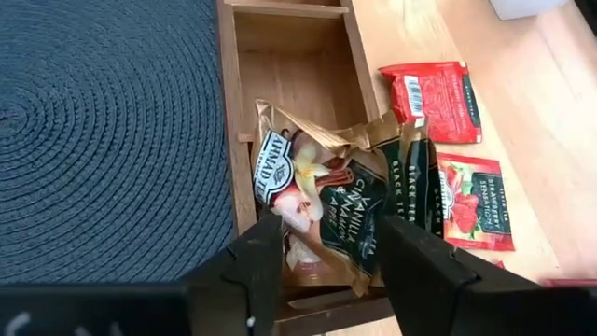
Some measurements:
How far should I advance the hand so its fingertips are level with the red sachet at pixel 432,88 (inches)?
5.2
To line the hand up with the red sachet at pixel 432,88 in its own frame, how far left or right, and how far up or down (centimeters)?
8.5 to the right; 3.5 up
